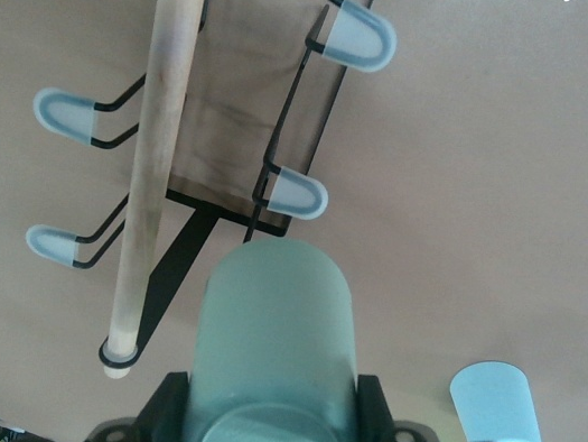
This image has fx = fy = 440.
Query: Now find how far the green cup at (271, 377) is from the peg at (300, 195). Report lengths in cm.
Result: 8.5
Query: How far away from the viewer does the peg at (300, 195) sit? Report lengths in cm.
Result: 18.9
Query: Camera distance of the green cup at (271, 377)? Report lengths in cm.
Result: 12.7
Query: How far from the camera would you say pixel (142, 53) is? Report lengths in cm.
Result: 31.8
